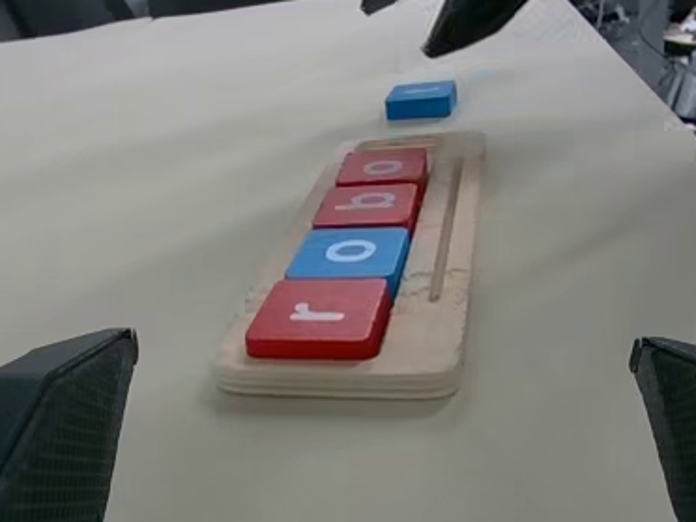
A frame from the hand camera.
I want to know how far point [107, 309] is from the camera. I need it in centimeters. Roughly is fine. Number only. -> 23
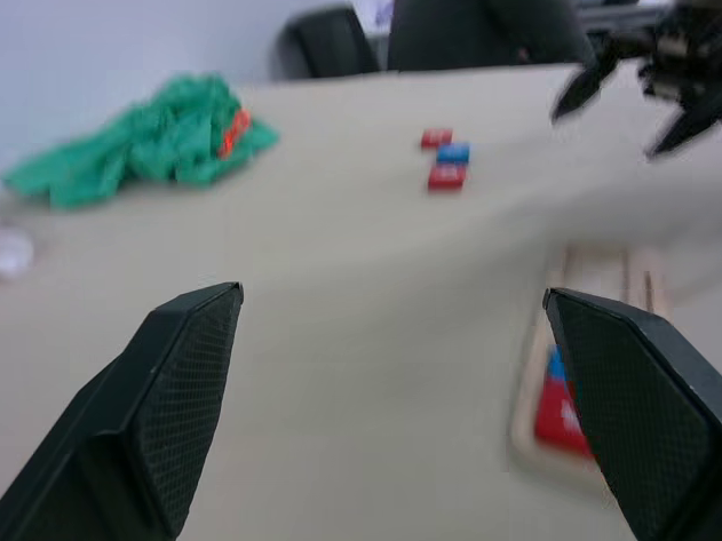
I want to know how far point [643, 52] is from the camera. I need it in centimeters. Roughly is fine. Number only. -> 29
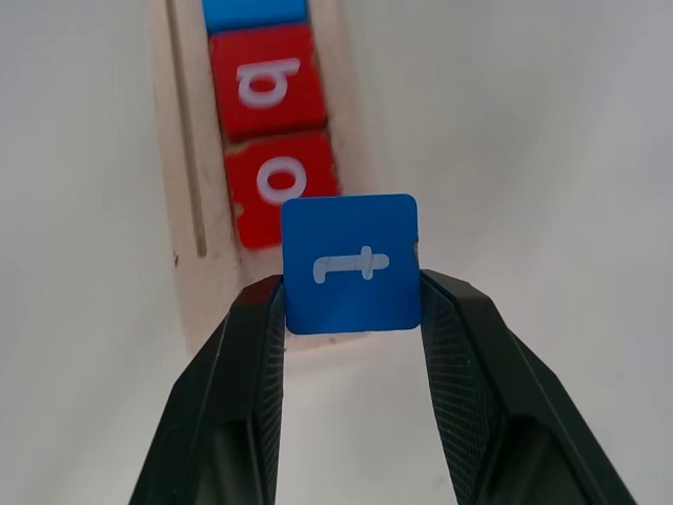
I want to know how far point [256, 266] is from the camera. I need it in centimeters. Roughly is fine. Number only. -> 13
